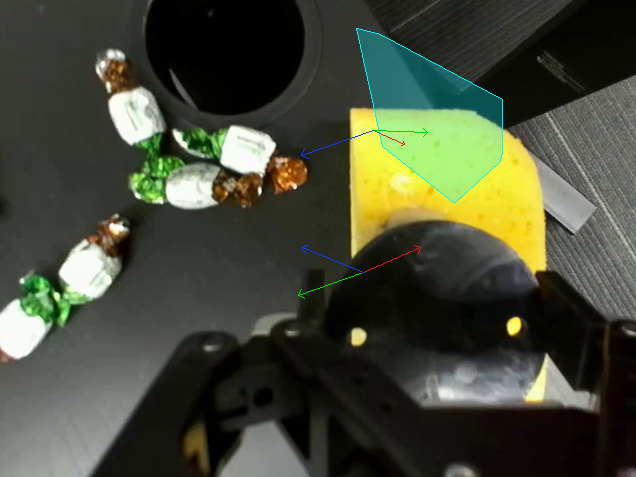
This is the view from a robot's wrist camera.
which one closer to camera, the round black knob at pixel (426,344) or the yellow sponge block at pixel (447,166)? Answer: the round black knob
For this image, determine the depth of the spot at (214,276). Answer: 234 millimeters
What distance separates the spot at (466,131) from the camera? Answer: 178 millimeters
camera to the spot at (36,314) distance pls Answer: 220 millimeters
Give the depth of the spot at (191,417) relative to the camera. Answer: 90 millimeters
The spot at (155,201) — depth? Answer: 228 millimeters
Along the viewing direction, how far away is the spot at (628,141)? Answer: 983 millimeters
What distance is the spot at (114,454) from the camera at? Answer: 83 millimeters
